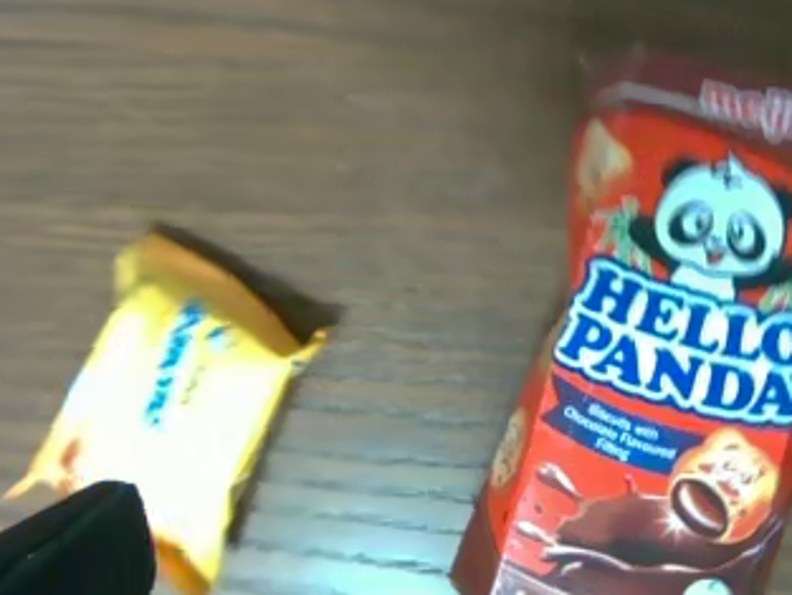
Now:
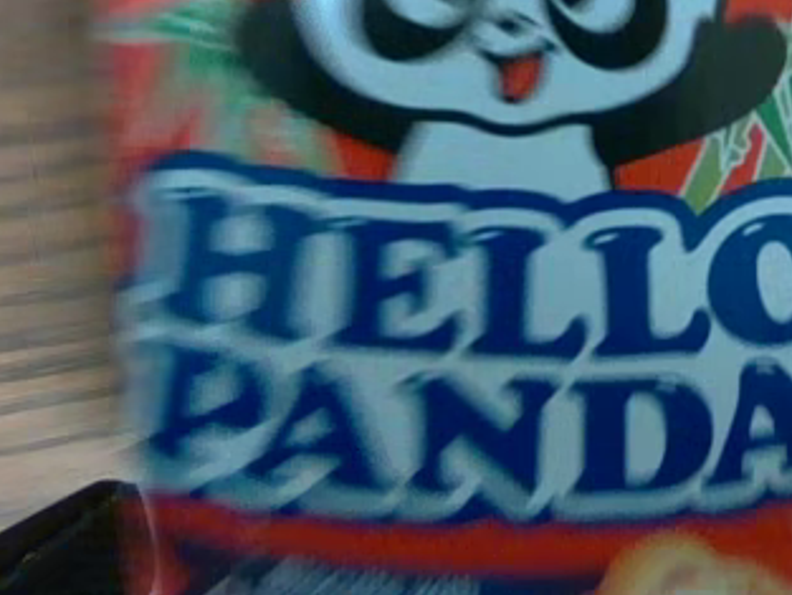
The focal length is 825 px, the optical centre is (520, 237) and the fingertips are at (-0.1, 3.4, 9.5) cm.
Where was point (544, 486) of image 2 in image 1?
[692, 398]
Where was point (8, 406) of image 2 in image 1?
[406, 360]
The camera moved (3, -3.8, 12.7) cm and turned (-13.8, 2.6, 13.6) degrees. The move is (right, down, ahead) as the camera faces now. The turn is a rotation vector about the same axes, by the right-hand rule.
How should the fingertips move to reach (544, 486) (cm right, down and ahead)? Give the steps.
Same point in image 1: (692, 398)
Lens distortion: small
Corrected for the turn = (692, 398) rotated by (13.8, -2.6, -13.6) degrees = (661, 159)
Parallax in y = 159 - 486 = -327 px
Pixels from centre = 159 - 237 = -78 px
Depth = (focal length * move down - pixels from centre * move ahead) / parallax = (825 * (-3.8) - (-78) * 12.7) / (-327) = (-3135 - (-990.6)) / (-327) = -2144.4 / (-327) = 6.6 cm
Right of the camera = (x - centre x) * depth / focal length = (544 - 520) * 6.6 / 825 = 0.2 cm
Down from the camera = (y - centre y) * depth / focal length = (486 - 237) * 6.6 / 825 = 2.0 cm
From the fingertips = (right, down, depth) - fingertips = (0.2, 2.0, 6.6) - (-0.1, 3.4, 9.5) = (0.3, -1.4, -2.9) cm
Between the fingers? no
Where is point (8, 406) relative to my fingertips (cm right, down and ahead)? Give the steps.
Same point in image 1: (406, 360)
Lens distortion: small
Corrected for the turn = (406, 360) rotated by (13.8, -2.6, -13.6) degrees = (378, 190)
Parallax in x = 378 - 8 = 370 px
Pixels from centre = 378 - 520 = -142 px
Depth = (focal length * move right - pixels from centre * move ahead) / parallax = (825 * 3 - (-142) * 12.7) / 370 = (2475 - (-1803.4)) / 370 = 4278.4 / 370 = 11.6 cm
Right of the camera = (x - centre x) * depth / focal length = (8 - 520) * 11.6 / 825 = -7.2 cm
Down from the camera = (y - centre y) * depth / focal length = (406 - 237) * 11.6 / 825 = 2.4 cm
From the fingertips = (right, down, depth) - fingertips = (-7.2, 2.4, 11.6) - (-0.1, 3.4, 9.5) = (-7.1, -1.0, 2.1) cm
Between the fingers? no
